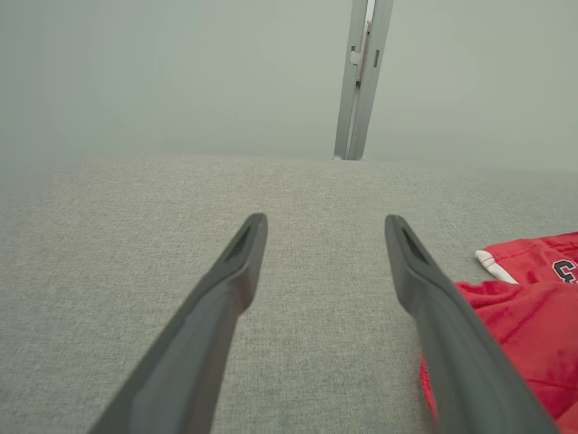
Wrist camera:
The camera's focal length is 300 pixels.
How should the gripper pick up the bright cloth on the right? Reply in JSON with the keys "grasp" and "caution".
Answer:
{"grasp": "pinch a raised fold of the fabric between the fingertips", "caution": "lift slowly so the cloth does not slip or snag"}
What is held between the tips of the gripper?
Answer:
Nothing, it's empty
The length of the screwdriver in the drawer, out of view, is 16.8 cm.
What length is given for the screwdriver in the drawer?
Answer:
16.8 cm
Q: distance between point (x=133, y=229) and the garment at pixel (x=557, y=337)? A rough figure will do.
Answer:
Approx. 14 inches
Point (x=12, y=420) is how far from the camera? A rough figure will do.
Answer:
Approx. 6 inches
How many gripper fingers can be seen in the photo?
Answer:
There are two gripper fingers in view.
